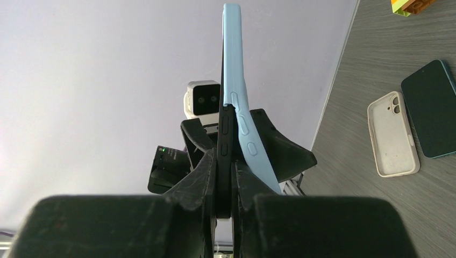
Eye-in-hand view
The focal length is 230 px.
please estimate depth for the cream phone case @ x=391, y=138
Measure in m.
Maybe 0.422 m.

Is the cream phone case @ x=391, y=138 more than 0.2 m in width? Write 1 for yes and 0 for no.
0

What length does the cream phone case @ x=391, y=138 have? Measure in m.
around 0.153 m

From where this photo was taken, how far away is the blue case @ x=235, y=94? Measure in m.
0.132 m from the camera.

